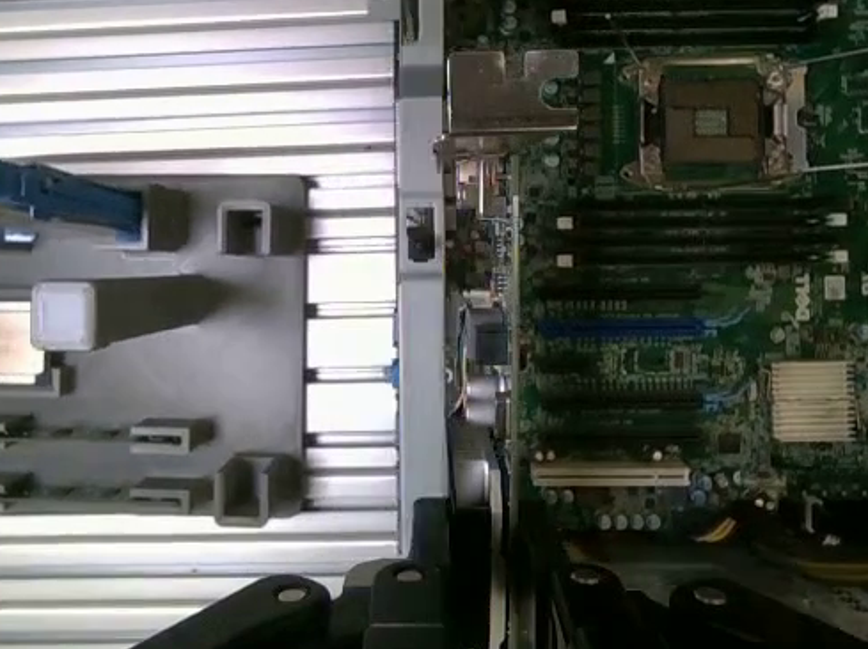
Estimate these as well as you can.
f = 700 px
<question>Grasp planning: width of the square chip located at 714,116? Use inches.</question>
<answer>2.2</answer>
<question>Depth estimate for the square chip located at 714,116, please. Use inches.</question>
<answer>15.6</answer>
